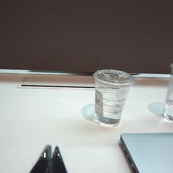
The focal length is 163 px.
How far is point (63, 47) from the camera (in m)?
0.686
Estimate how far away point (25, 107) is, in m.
0.484
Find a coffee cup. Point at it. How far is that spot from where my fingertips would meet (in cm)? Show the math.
Where the fingertips would meet: pixel (52, 152), depth ≈ 9.5 cm
Coffee cup: pixel (111, 98), depth ≈ 37.6 cm
Forward = object depth - fingertip depth = 37.6 - 9.5 = 28.1 cm
Right of the fingertips ≈ 10.8 cm
Down from the fingertips ≈ -1.1 cm
Total distance = √(forward² + right² + down²) = √(28.1² + 10.8² + (-1.1)²) = 30.1 cm
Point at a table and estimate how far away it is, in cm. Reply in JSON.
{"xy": [4, 119], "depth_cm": 42.7}
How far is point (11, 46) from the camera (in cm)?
67.9
